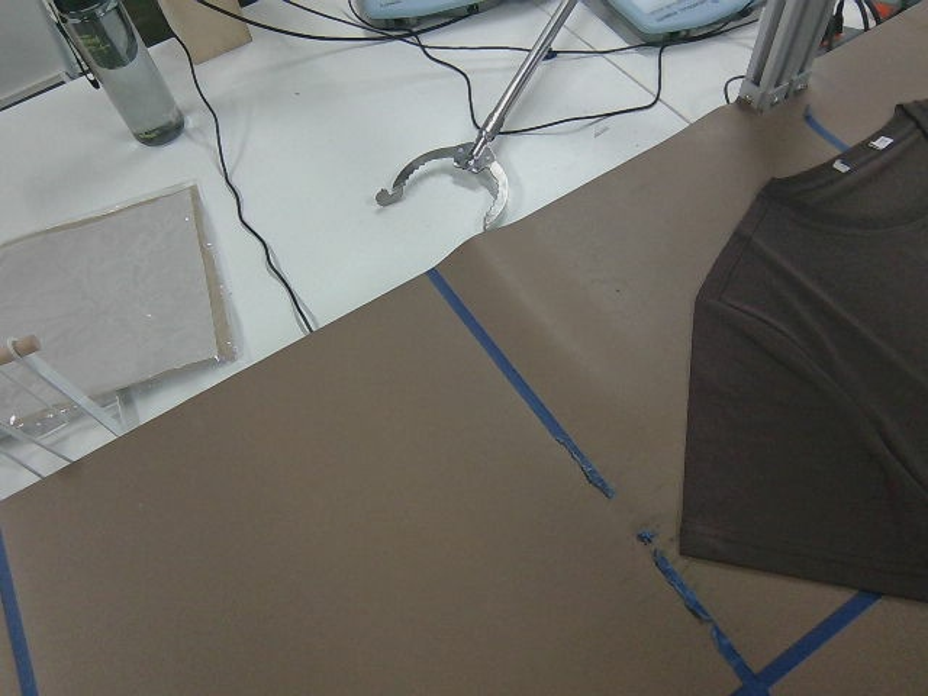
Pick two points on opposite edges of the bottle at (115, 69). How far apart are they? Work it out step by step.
Actual size ≈ 6.8 cm
Edges: (97, 79), (148, 52)
Size in the image = √((148 − 97)² + (79 − 52)²) = 58 px
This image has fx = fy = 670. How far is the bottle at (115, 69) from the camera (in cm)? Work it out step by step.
Distance = focal length × actual size ÷ size in the image = 670 × 6.8 ÷ 58 = 78.6 cm
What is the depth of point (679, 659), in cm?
42.7
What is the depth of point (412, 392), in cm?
54.4
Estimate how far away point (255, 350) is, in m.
0.705
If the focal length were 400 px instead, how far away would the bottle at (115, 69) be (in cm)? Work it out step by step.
Distance = focal length × actual size ÷ size in the image = 400 × 6.8 ÷ 58 = 46.9 cm
